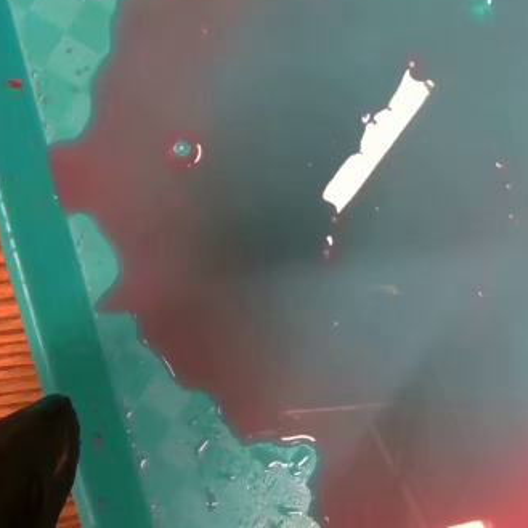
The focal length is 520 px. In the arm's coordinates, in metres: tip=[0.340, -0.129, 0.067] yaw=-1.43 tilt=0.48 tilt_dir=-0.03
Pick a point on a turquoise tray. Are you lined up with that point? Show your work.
Turquoise tray: at (28, 29)
Where the gripper would land: (307, 350)
Offset right in the image ≈ -0.087 m
Offset up in the image ≈ 0.097 m
Image right, in the arm's axes = (cos(yaw), sin(yaw)) = (cos(-1.43), sin(-1.43)) = (0.140, -0.990)
Image up, in the arm's axes = (-sin(yaw), cos(yaw)) = (0.990, 0.140)
Move = offset right × image right + offset up × image up = -0.087 × (0.140, -0.990) + 0.097 × (0.990, 0.140) = (0.084, 0.100) m
Target = tip + move = (0.340, -0.129) + (0.084, 0.100) = (0.424, -0.029) m
Length of the move = √(0.084² + 0.100²) = 0.131 m
Lined up (within 0.02 m)? 0.131 ≥ 0.02, so no
